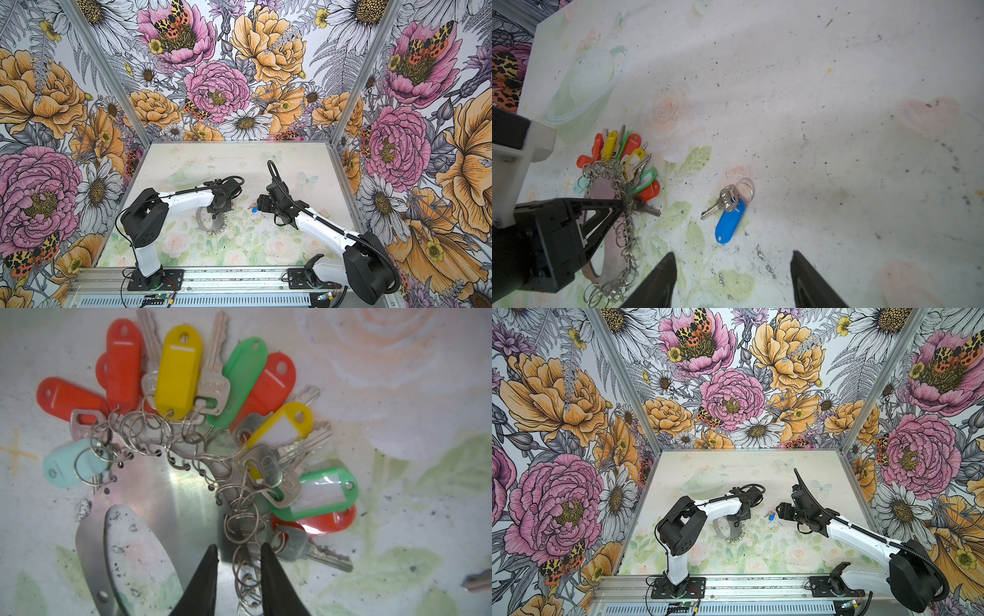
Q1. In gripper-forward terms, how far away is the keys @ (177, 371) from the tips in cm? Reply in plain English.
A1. To be level with the keys @ (177, 371), the gripper must still advance 4.3 centimetres.

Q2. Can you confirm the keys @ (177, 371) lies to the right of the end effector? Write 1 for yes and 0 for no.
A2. 0

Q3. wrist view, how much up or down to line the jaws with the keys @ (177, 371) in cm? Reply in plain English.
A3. Seen from the wrist camera, the keys @ (177, 371) sits off the gripper axis vertically, at 8.4 centimetres up.

